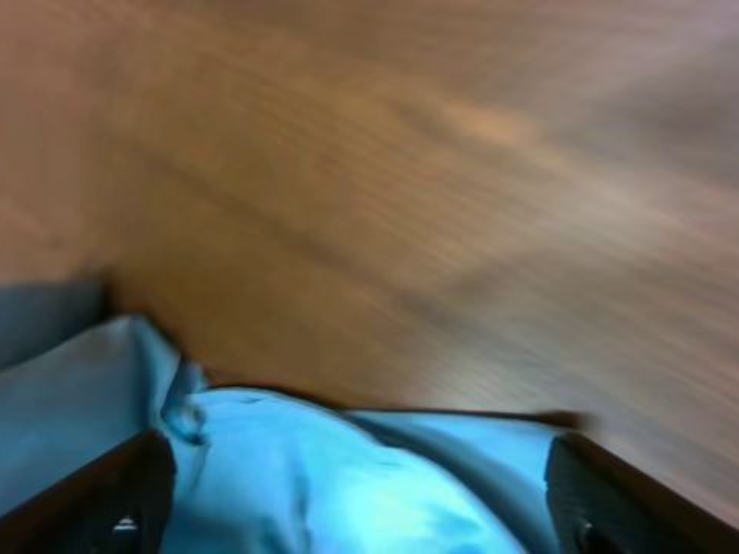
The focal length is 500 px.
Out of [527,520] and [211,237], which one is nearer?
[527,520]

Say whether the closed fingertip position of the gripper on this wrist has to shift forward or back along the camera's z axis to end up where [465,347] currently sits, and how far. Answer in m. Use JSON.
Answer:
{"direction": "forward", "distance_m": 0.098}

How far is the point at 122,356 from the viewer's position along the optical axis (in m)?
0.261

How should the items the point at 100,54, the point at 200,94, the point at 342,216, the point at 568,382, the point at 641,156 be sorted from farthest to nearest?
the point at 100,54
the point at 200,94
the point at 342,216
the point at 568,382
the point at 641,156

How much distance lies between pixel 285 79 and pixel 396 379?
5.41 inches

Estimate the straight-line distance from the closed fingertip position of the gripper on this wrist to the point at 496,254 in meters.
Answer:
0.107

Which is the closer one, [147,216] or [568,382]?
[568,382]

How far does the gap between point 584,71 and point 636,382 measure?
101mm

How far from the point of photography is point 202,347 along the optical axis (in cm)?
27.6

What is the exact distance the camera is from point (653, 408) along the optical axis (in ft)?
0.534

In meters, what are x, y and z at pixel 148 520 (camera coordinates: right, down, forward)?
(-0.038, 0.042, 0.084)

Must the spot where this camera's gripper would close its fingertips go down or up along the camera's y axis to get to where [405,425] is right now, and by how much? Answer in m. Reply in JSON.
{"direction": "down", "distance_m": 0.029}

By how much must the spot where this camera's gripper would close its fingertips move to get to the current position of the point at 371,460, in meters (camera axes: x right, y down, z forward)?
(0.003, 0.048, 0.129)

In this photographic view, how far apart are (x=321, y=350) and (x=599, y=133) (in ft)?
0.473

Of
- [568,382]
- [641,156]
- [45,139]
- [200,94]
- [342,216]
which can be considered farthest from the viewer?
[45,139]

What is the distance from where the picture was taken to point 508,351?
0.185m

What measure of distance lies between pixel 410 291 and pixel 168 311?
0.158 metres

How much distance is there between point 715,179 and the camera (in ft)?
0.469

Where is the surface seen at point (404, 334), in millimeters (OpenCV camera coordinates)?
(14, 24, 207)

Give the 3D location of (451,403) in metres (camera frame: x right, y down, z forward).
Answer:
(0.033, 0.051, 0.201)

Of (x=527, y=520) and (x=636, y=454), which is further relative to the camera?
(x=527, y=520)

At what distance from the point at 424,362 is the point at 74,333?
0.711 ft

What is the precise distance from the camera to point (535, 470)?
0.187 metres

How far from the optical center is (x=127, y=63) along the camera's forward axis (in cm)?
26.5

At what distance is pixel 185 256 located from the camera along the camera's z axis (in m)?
0.270

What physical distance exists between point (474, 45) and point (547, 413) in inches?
5.19

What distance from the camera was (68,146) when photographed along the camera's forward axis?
0.309 metres
